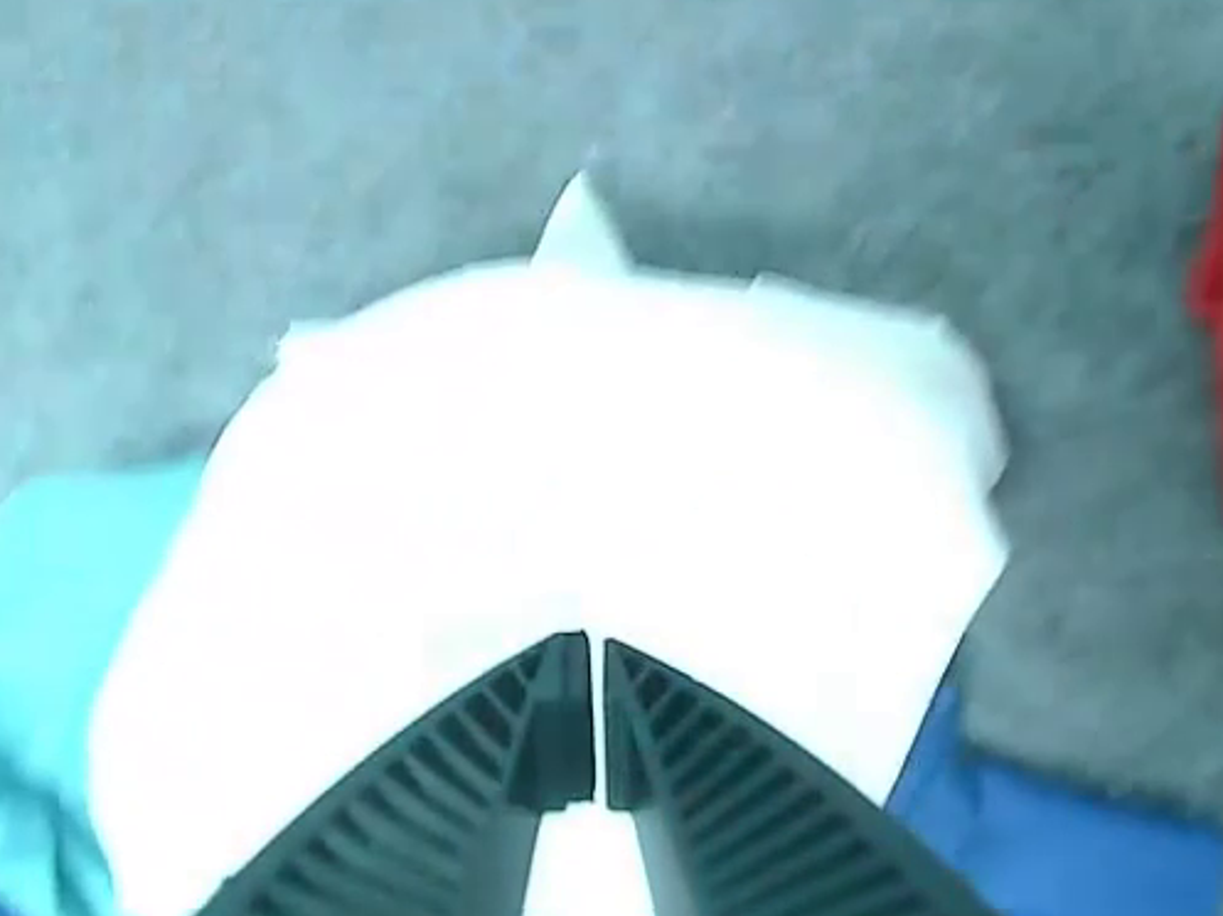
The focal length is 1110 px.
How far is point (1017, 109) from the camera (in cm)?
27.1
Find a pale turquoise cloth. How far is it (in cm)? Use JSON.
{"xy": [15, 648], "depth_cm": 24.8}
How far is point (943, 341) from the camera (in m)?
0.24
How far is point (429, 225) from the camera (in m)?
0.30
